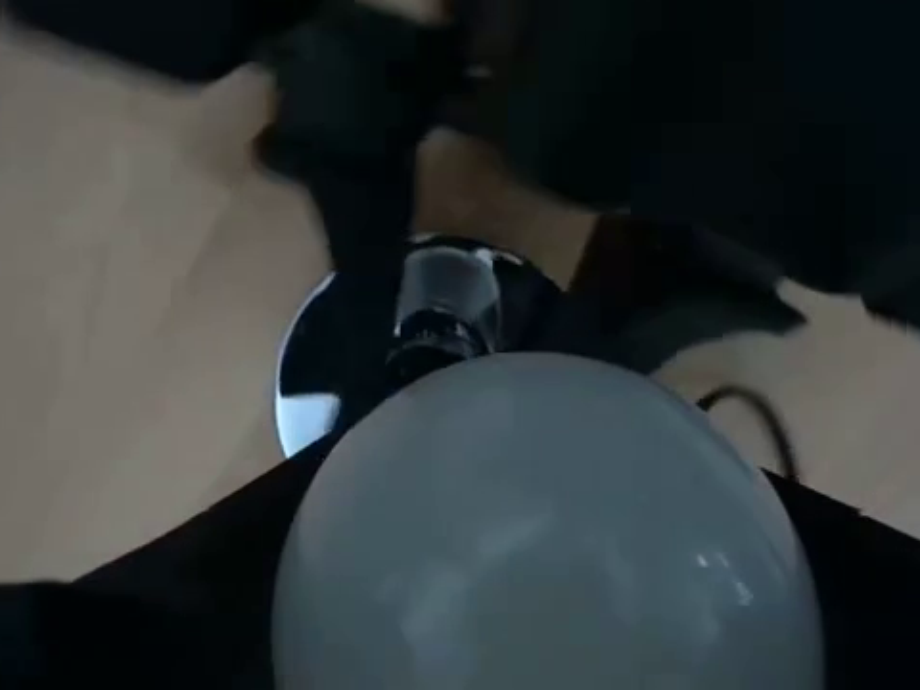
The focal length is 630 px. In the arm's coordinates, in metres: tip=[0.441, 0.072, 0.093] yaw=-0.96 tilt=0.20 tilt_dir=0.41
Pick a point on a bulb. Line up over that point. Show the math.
Bulb: at (543, 528)
Where the gripper would land: (508, 454)
Error right in the picture ≈ -0.003 m
Error up in the picture ≈ 0.008 m, ignoring height (the point only appears below the landing spot because of the viewpoint)
Picture right, in the arm's axes = (cos(yaw), sin(yaw)) = (cos(-0.96), sin(-0.96)) = (0.574, -0.819)
Picture up, in the arm's axes = (-sin(yaw), cos(yaw)) = (0.819, 0.574)
Move = error right × picture right + error up × picture up = -0.003 × (0.574, -0.819) + 0.008 × (0.819, 0.574) = (0.005, 0.007) m
Target = tip + move = (0.441, 0.072) + (0.005, 0.007) = (0.446, 0.079) m
Length of the move = √(0.005² + 0.007²) = 0.009 m
Lined up before moving (within 0.02 m)? 0.009 < 0.02, so yes
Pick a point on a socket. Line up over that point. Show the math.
Socket: at (439, 336)
Where the gripper would land: (508, 454)
Error right in the picture ≈ -0.011 m
Error up in the picture ≈ 0.011 m
Picture right, in the arm's axes = (cos(yaw), sin(yaw)) = (cos(-0.96), sin(-0.96)) = (0.574, -0.819)
Picture up, in the arm's axes = (-sin(yaw), cos(yaw)) = (0.819, 0.574)
Move = error right × picture right + error up × picture up = -0.011 × (0.574, -0.819) + 0.011 × (0.819, 0.574) = (0.003, 0.015) m
Target = tip + move = (0.441, 0.072) + (0.003, 0.015) = (0.444, 0.087) m
Length of the move = √(0.003² + 0.015²) = 0.015 m
Lined up before moving (within 0.02 m)? 0.015 < 0.02, so yes
